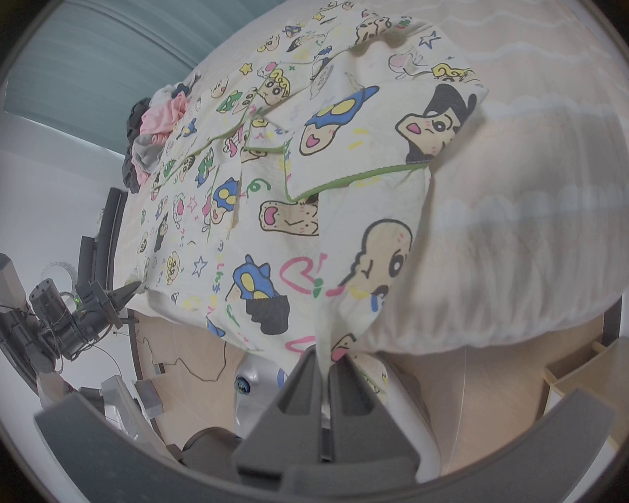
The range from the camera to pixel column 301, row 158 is 10.1 cm.
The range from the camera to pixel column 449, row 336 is 8.8 cm.
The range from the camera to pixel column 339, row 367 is 6.9 cm.
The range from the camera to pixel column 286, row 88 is 15.7 cm.
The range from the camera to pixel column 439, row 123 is 7.3 cm.
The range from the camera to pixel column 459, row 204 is 8.3 cm.
